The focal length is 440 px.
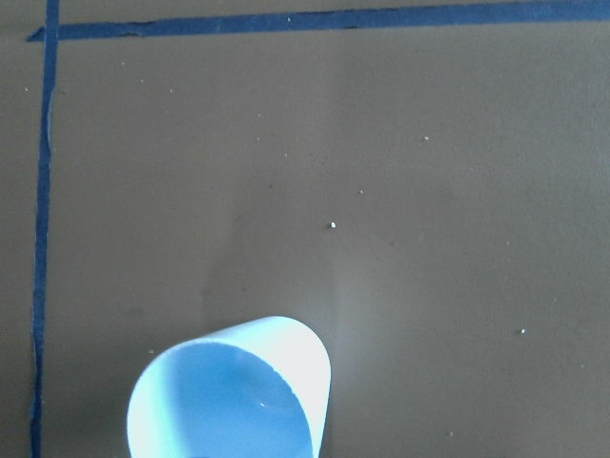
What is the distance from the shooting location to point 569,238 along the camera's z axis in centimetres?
21.3

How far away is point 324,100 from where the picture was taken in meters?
0.238

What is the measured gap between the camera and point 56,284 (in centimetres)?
28.2

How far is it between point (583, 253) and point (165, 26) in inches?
10.08

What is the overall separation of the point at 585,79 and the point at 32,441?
1.271 feet

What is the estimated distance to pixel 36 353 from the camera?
0.287 meters

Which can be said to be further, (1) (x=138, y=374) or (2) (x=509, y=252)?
(1) (x=138, y=374)

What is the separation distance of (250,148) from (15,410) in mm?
237

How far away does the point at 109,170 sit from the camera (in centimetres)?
27.0

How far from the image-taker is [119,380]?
27.3 cm

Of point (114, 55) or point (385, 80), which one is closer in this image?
point (385, 80)

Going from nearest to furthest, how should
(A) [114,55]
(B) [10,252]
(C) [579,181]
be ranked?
(C) [579,181], (A) [114,55], (B) [10,252]

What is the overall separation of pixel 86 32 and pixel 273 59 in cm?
12.3

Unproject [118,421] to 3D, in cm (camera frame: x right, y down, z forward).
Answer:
(-11.7, 12.1, 27.5)

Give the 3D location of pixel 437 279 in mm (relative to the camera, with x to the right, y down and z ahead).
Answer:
(68, 27, 227)

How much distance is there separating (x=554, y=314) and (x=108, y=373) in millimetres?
257

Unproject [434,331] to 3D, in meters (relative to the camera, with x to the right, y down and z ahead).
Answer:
(0.066, 0.054, 0.229)

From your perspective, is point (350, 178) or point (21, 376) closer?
point (350, 178)

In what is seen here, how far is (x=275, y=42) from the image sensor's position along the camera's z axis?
243mm

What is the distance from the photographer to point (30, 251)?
285 mm

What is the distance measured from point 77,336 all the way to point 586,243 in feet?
0.965

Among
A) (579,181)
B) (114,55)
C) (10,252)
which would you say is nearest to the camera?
(579,181)

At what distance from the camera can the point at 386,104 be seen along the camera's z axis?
9.06 inches
